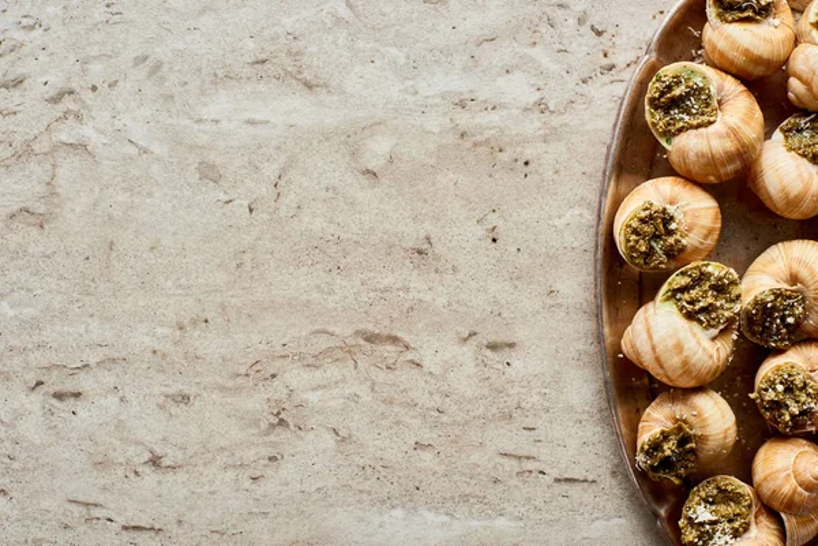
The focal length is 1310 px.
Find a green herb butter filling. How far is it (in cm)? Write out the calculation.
Position in the image: (705, 294)
Edges: (668, 283), (740, 305)
Apparent span = sqrt((740 - 668)^2 + (305 - 283)^2) = 75 px
Physical span ≈ 2.3 cm
Distance = focal length * physical span / apparent span = 1310 * 2.3 / 75 = 40.2 cm
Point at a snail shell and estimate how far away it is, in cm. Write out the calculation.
Position in the image: (687, 326)
Edges: (653, 376), (728, 268)
Apparent span = sqrt((728 - 653)^2 + (376 - 268)^2) = 131 px
Physical span ≈ 4.1 cm
Distance = focal length * physical span / apparent span = 1310 * 4.1 / 131 = 41.0 cm
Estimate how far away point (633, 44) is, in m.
0.438
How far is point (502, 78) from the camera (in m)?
0.440
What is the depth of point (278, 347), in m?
0.445
